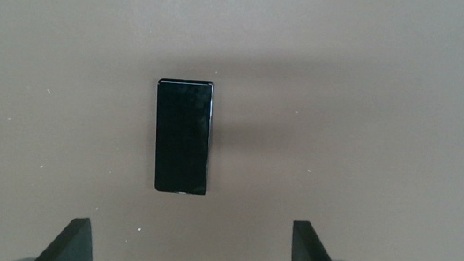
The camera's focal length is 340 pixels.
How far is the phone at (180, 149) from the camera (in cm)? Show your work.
Actual size ≈ 15.6 cm
Opposite edges: (178, 192), (185, 80)
Apparent size = √((185 - 178)² + (192 - 80)²) = 112 px
Distance from the camera = focal length × actual size / apparent size = 340 × 15.6 / 112 = 47.4 cm
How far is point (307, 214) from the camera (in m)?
0.486
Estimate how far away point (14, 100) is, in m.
0.456
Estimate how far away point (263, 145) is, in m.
0.465
